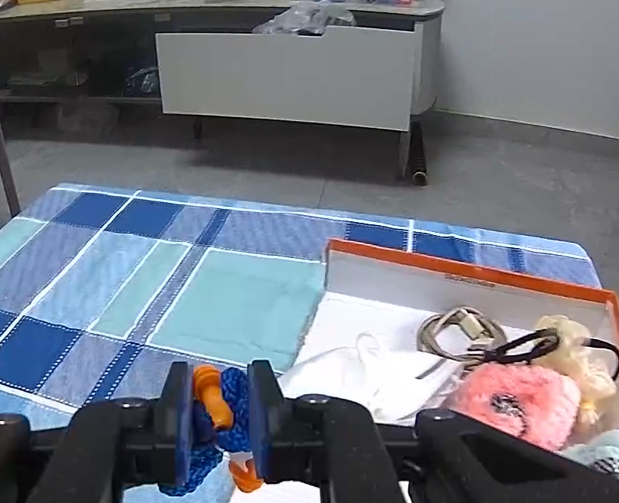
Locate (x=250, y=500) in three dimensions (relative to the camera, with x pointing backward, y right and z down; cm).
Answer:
(-28.1, -2.8, 13.2)

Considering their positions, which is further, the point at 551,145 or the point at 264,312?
the point at 551,145

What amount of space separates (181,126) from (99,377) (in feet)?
4.519

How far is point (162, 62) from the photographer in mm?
1218

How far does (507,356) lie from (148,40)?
1288 mm

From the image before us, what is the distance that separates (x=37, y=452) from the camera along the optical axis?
78 mm

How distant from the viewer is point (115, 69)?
1420 mm

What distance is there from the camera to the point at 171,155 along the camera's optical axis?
4.885 ft

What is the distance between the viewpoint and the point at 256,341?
15.28 inches

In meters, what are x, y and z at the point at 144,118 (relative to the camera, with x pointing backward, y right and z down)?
(-1.685, -0.506, -0.416)

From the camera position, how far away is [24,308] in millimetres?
405

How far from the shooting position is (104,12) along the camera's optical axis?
1.271 metres

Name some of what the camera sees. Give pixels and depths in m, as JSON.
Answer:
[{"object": "cream scrunchie", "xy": [577, 346], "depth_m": 0.305}, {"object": "orange-rimmed box", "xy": [614, 318], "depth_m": 0.358}, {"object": "small knitted blue-and-orange toy", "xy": [224, 419], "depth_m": 0.117}]

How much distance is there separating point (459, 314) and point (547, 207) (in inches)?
41.64

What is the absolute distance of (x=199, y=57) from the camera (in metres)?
1.199

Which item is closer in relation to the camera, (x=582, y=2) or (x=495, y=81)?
(x=582, y=2)

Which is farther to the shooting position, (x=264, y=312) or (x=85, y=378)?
(x=264, y=312)

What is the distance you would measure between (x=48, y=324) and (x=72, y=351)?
0.133 ft
